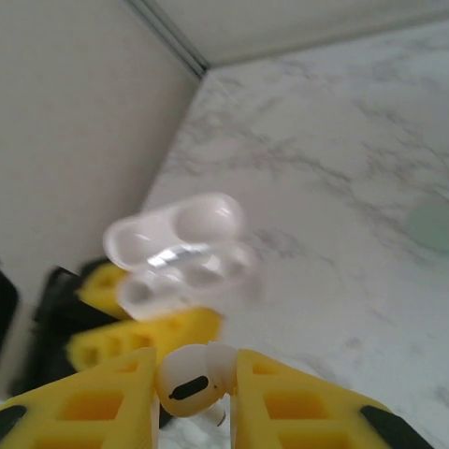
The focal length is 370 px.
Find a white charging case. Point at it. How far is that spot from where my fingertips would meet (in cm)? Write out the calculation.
Where the fingertips would meet: at (194, 367), depth: about 9.3 cm
White charging case: at (185, 256), depth: about 15.3 cm
Forward = object depth - fingertip depth = 15.3 - 9.3 = 6.0 cm
Right of the fingertips: about -0.3 cm
Down from the fingertips: about -2.3 cm
Straight-line distance = sqrt(forward^2 + right^2 + down^2) = sqrt(6.0^2 + (-0.3)^2 + (-2.3)^2) = 6.4 cm
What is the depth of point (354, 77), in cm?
53.2
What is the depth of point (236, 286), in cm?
14.1
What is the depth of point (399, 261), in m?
0.390
